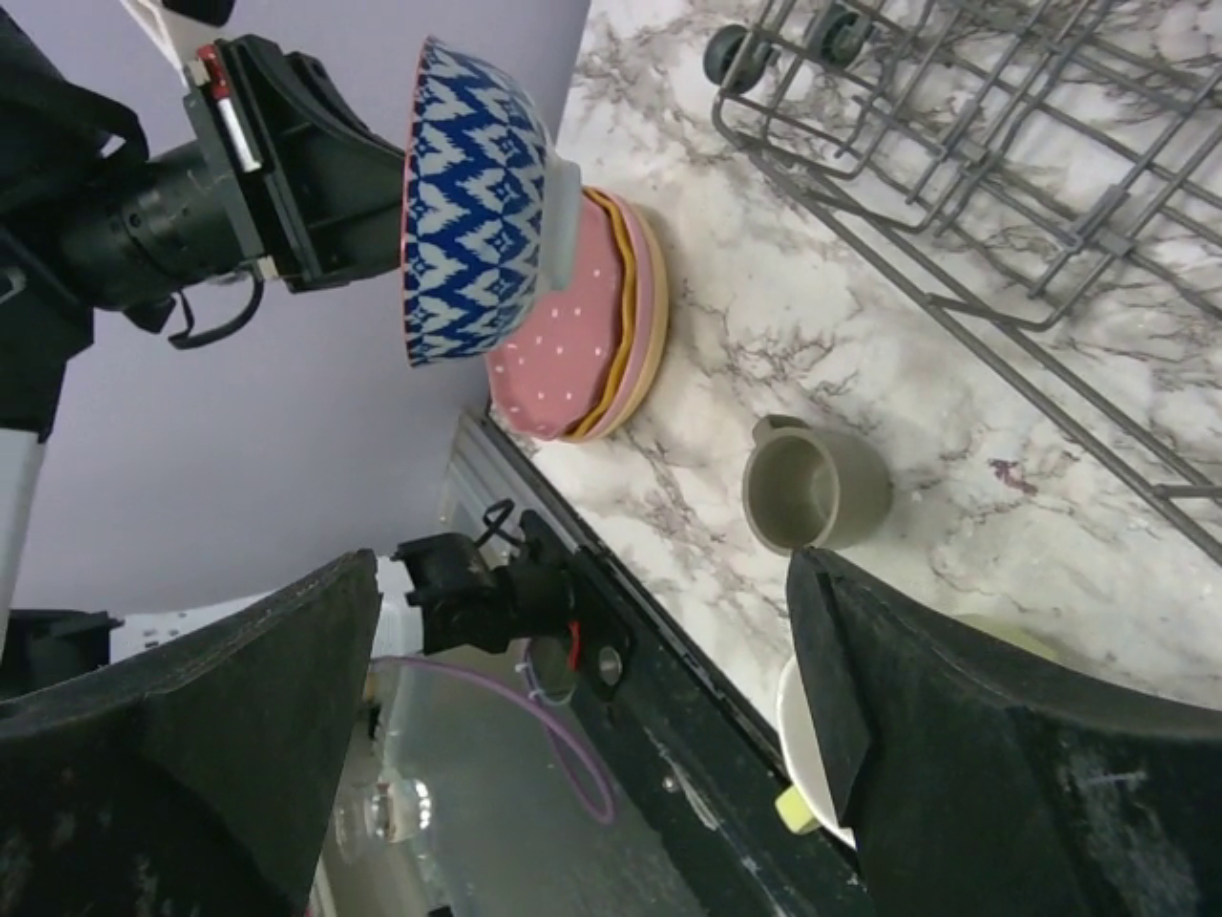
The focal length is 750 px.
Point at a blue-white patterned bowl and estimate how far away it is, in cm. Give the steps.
Position in the image: (489, 195)
Opposite edges: (491, 65), (491, 348)
Span in pixels = 348 − 65 = 283 px
Physical span ≈ 9.4 cm
Depth = focal length × physical span / span in pixels = 750 × 9.4 / 283 = 24.9 cm
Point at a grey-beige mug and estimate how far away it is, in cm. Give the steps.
Position in the image: (816, 486)
Opposite edges: (743, 484), (890, 484)
Span in pixels = 890 − 743 = 147 px
Physical span ≈ 7.7 cm
Depth = focal length × physical span / span in pixels = 750 × 7.7 / 147 = 39.3 cm
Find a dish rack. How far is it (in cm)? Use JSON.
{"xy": [1007, 153], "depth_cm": 34.9}
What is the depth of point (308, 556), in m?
0.851
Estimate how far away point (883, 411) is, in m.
0.405
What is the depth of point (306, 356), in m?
0.740
